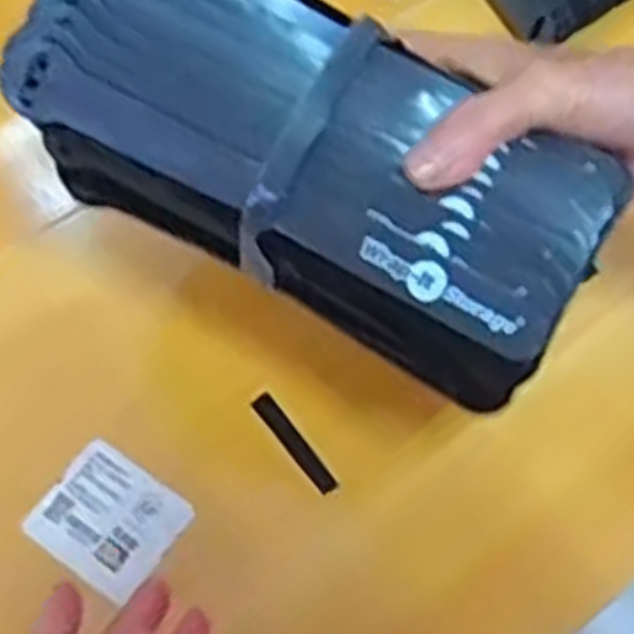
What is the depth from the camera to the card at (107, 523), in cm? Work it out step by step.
Edges: (55, 482), (159, 564)
True size across the line of sight ≈ 5.7 cm
Size in the image = √((159 - 55)² + (564 - 482)²) = 132 px
Focal length ≈ 1100 px
Distance = focal length · true size / size in the image = 1100 · 5.7 / 132 = 47.5 cm
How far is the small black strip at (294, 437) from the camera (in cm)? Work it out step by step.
Edges: (257, 395), (333, 492)
True size across the line of sight ≈ 5.5 cm
Size in the image = √((333 - 257)² + (492 - 395)²) = 123 px
Distance = focal length · true size / size in the image = 1100 · 5.5 / 123 = 49.2 cm
